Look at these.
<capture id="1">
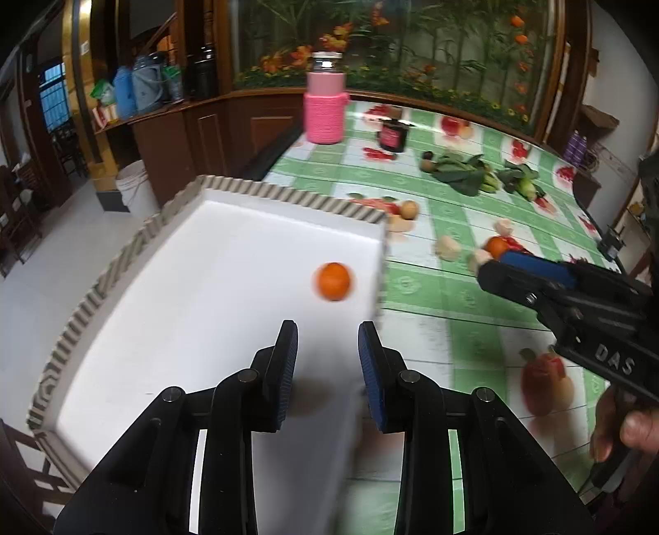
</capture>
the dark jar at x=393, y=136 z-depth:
42cm
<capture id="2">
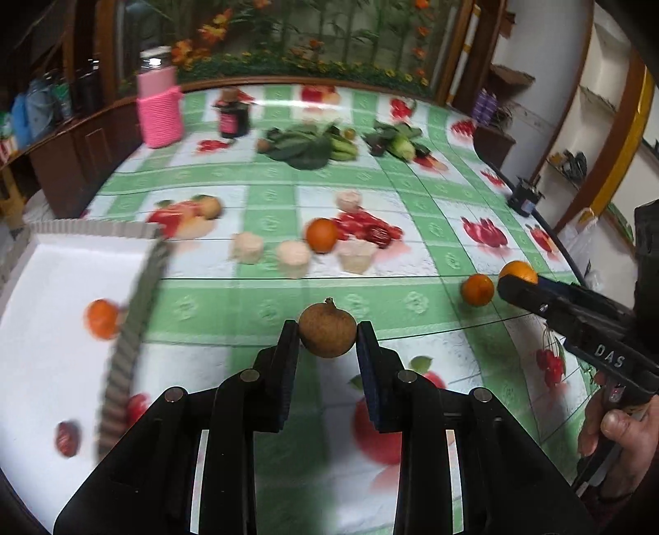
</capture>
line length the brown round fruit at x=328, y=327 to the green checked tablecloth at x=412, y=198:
27cm
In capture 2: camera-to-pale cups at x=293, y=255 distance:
20cm
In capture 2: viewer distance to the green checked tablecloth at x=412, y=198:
32cm
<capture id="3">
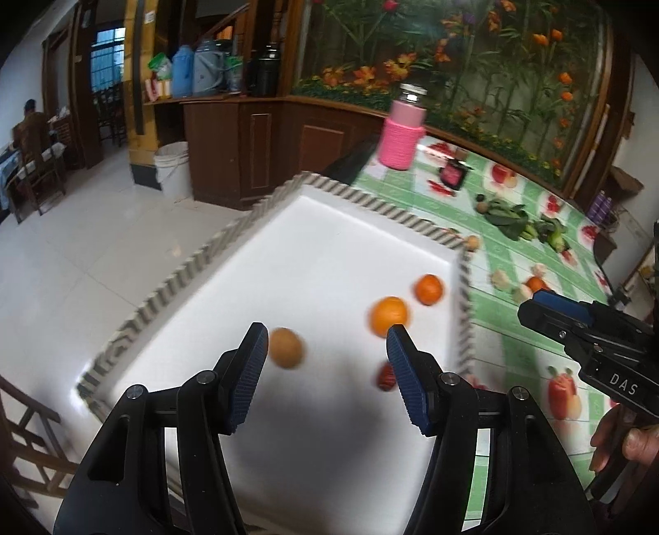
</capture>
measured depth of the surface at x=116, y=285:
101cm
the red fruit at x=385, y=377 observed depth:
17cm
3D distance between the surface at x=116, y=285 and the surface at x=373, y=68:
174cm
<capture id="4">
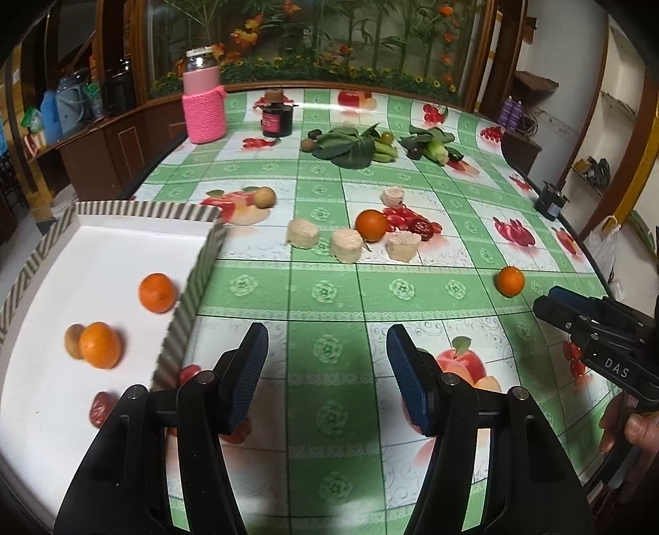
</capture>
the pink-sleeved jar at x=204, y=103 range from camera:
33cm
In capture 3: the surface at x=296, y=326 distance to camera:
20cm
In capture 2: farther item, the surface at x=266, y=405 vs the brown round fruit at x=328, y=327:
the brown round fruit at x=328, y=327
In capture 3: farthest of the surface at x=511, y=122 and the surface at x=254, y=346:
the surface at x=511, y=122
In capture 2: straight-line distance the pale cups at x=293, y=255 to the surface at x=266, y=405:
14cm
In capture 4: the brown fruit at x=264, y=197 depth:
26cm
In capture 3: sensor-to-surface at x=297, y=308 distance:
21cm
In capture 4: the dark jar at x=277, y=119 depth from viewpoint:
38cm
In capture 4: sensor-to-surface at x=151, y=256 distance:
20cm
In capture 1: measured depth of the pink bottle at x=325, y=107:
39cm
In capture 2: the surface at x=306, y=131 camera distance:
34cm
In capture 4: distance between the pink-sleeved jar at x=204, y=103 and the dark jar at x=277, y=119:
14cm
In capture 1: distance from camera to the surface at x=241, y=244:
24cm
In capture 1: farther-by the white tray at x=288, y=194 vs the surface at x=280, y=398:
18cm
